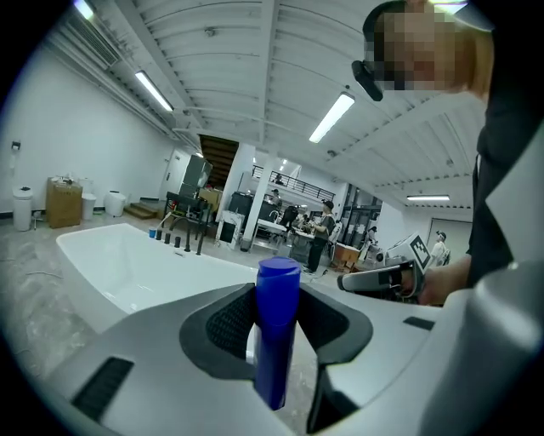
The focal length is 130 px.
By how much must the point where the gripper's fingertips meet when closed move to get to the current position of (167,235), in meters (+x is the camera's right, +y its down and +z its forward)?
(-0.887, 0.080, 0.783)

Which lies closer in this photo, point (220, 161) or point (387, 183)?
point (387, 183)

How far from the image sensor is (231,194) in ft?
11.841

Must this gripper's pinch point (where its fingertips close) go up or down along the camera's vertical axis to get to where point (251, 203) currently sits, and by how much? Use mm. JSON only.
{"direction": "up", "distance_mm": 468}

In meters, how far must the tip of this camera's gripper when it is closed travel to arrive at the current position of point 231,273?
0.944

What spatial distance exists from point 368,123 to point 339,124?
497mm

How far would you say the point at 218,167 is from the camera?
162.16 inches

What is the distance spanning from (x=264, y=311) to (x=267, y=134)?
11.768 ft

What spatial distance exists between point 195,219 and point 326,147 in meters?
3.636

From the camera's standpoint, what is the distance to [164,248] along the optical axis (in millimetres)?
852

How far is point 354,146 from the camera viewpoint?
2103 mm

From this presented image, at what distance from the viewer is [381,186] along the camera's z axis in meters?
3.274

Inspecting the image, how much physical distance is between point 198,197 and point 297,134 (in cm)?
275.4

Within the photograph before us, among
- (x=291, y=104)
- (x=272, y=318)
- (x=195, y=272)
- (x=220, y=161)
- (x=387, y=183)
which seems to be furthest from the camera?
(x=220, y=161)

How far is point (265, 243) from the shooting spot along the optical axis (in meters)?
3.321

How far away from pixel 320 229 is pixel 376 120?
2.191 meters

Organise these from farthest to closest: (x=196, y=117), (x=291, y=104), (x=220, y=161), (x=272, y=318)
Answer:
(x=220, y=161) > (x=196, y=117) > (x=291, y=104) > (x=272, y=318)

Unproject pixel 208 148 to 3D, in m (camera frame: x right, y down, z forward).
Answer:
(-2.128, -2.340, 3.663)

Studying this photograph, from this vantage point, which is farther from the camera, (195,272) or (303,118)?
(303,118)

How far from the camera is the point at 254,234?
3196 millimetres

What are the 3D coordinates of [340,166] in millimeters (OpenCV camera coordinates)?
(1902, -1503, 3249)

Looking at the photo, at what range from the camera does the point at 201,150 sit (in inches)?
144.47

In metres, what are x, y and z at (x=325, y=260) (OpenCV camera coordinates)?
(1.500, 1.177, 3.477)

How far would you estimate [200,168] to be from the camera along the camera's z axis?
123.50 inches

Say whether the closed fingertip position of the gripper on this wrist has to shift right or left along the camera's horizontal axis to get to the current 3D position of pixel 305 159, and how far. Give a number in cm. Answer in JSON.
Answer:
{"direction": "right", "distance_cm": 86.9}

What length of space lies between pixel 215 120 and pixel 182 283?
3579 mm
